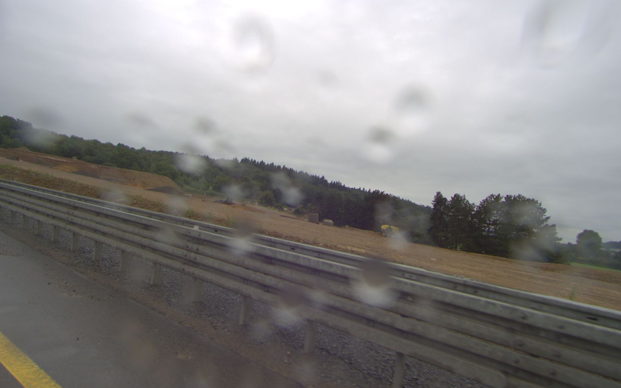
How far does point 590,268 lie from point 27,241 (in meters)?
31.5

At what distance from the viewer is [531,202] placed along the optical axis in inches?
2625

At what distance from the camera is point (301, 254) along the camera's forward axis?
11246 millimetres

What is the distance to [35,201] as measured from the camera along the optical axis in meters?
7.91

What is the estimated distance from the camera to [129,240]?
5.43 m

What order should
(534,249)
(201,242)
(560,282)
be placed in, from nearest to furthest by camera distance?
(201,242), (560,282), (534,249)

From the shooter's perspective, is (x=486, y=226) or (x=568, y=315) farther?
(x=486, y=226)

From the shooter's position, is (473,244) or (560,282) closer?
(560,282)

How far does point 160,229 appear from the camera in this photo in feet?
16.7

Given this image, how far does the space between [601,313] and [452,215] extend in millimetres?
77406

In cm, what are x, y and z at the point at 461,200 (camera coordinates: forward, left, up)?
(7919, -3633, -148)

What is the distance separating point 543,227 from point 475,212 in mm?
14145

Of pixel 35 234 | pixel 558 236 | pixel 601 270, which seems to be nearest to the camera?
pixel 35 234

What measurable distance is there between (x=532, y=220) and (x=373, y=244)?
64.0m

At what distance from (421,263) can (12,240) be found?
11.1 metres

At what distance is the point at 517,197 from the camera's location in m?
70.5

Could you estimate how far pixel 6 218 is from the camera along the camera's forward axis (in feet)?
31.8

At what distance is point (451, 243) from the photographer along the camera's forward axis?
76.4 metres

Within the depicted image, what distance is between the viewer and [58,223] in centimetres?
708

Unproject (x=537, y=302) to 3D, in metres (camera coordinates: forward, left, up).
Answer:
(7.62, -5.28, -2.42)

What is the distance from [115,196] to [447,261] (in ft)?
65.4

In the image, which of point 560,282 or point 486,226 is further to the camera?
point 486,226

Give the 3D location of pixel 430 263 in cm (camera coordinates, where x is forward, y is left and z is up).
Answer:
(1169, -429, -238)
